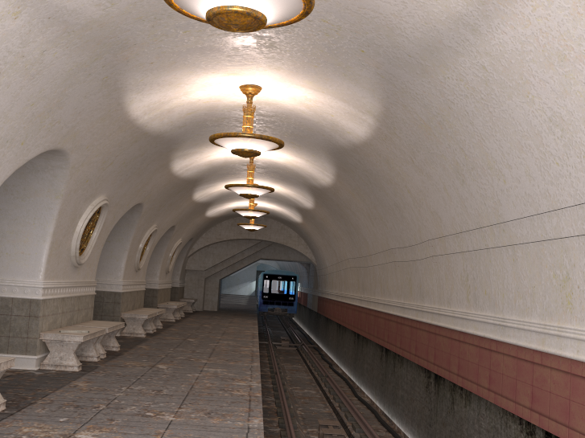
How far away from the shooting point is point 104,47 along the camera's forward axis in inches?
274

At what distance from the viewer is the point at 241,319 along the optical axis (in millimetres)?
25587

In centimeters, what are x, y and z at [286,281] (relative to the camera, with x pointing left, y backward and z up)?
(32, -4031, -355)

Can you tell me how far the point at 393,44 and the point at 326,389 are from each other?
11.7 meters

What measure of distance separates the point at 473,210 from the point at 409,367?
5.01m

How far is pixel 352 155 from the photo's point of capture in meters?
11.4

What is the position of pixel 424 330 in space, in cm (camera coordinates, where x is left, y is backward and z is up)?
(-201, -1093, -171)

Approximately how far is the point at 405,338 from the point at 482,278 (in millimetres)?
4244

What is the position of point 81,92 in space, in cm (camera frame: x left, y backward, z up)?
(227, -764, 136)

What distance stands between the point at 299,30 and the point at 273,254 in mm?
24110

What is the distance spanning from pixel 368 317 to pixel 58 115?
1011cm

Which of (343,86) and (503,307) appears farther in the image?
(343,86)

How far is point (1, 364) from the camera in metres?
6.68

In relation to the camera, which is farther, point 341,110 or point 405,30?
point 341,110

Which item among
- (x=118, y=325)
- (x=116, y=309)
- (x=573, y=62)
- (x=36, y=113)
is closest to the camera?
(x=573, y=62)

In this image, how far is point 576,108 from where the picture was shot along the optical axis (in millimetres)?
5013

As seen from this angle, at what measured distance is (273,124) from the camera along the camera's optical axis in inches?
459

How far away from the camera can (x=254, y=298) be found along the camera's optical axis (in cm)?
5607

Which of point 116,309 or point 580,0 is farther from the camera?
point 116,309

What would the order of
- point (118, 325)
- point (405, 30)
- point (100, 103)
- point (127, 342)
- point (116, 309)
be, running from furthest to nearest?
point (116, 309) > point (127, 342) > point (118, 325) > point (100, 103) > point (405, 30)

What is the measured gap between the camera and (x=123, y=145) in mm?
10407

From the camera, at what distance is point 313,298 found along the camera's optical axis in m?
31.7

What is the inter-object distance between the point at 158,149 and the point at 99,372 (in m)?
3.91
